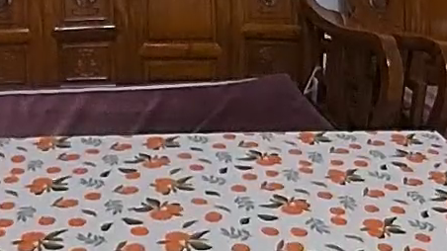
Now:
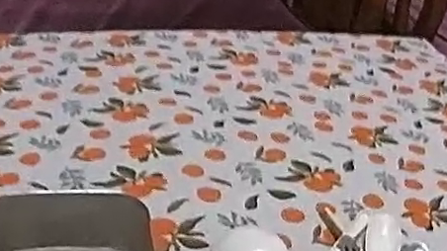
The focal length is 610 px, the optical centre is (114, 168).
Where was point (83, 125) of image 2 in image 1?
[124, 222]
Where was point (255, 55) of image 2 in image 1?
[279, 155]
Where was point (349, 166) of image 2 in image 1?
out of view
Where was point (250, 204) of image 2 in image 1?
out of view
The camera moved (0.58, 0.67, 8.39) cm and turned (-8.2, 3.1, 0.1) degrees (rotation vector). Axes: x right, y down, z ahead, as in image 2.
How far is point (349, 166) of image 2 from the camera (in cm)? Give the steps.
Match in image 1: out of view, so can't triangulate
Estimated depth ≈ 57.9 cm
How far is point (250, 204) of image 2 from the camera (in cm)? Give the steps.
Match in image 1: out of view, so can't triangulate
Estimated depth ≈ 53.0 cm
